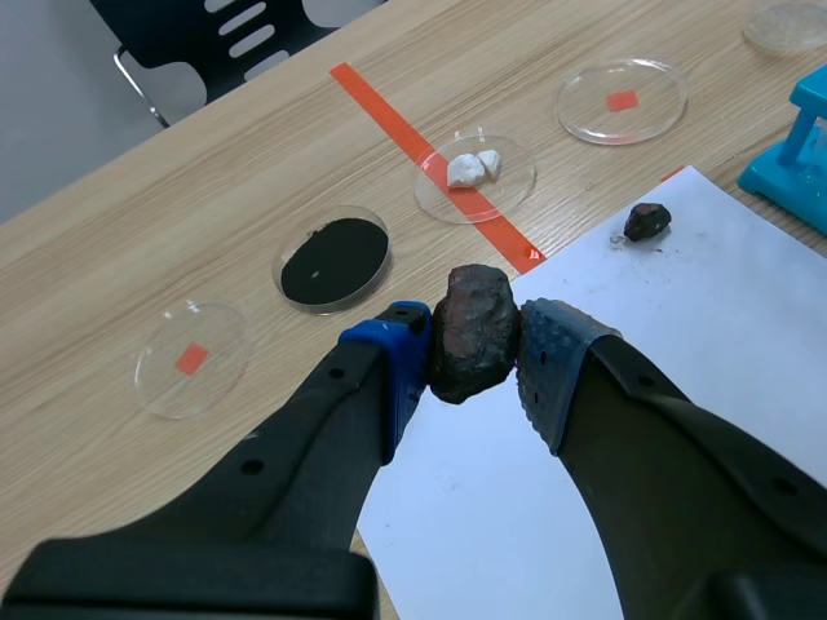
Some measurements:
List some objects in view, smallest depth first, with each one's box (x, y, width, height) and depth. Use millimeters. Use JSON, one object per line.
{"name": "white paper sheet", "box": [359, 169, 468, 451], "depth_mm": 258}
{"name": "blue plastic stand", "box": [738, 66, 89, 168], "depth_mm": 299}
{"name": "orange tape strip", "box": [331, 63, 214, 211], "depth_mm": 332}
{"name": "orange tape strip", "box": [176, 342, 33, 34], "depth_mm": 353}
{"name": "petri dish", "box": [134, 300, 118, 118], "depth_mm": 355}
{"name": "petri dish", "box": [415, 128, 121, 97], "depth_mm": 363}
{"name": "black powder", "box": [280, 218, 109, 88], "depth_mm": 366}
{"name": "petri dish", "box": [271, 205, 121, 109], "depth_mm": 366}
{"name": "white rock", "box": [477, 150, 24, 31], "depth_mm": 367}
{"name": "white rock", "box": [447, 154, 39, 33], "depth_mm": 368}
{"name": "petri dish", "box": [557, 58, 130, 87], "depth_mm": 382}
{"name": "orange tape strip", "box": [607, 89, 33, 23], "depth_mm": 384}
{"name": "black chair", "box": [90, 0, 246, 128], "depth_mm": 913}

